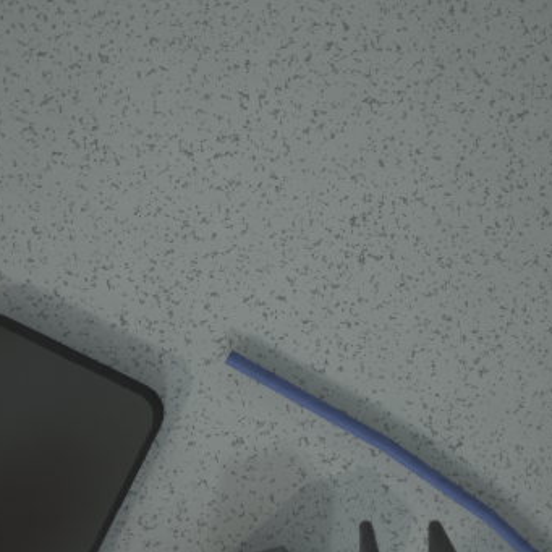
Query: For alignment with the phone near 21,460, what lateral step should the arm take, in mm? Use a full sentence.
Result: Measured sideways from the fingers, the position of the phone near 21,460 is 117 millimetres left.
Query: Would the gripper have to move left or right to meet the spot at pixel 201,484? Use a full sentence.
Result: With respect to the fingers, the spot at pixel 201,484 is located on the left.
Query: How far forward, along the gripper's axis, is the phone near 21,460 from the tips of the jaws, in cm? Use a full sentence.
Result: The gripper's remaining advance to be level with the phone near 21,460 is 6.8 centimetres.
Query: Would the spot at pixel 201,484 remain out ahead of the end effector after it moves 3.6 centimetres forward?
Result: Yes.
